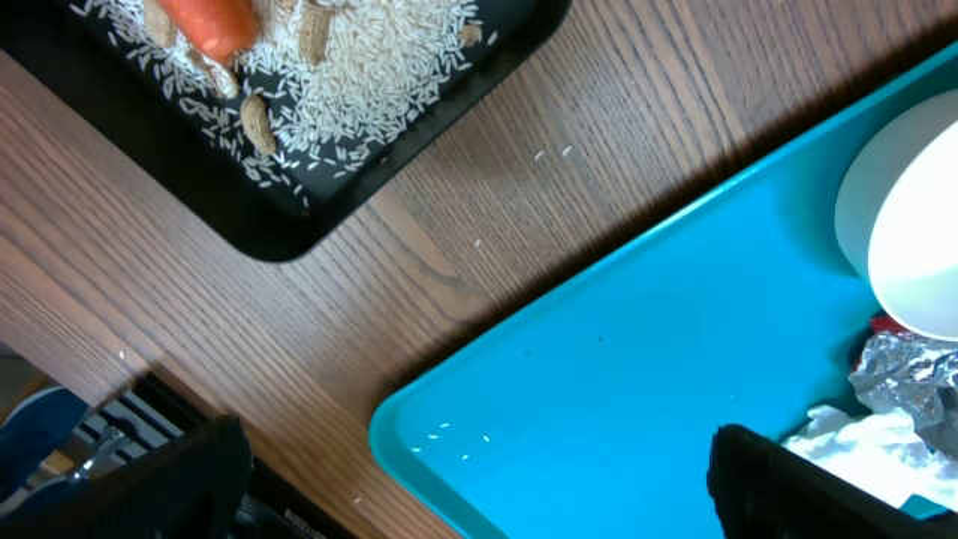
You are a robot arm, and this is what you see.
- If the carrot seen at (214, 23) were shoved to the right across the picture, would it head toward the edge or the middle?
A: the edge B: the middle
- B
- From the camera's view, which side of the gripper is the carrot seen at (214, 23) on, left or right?
A: left B: right
- A
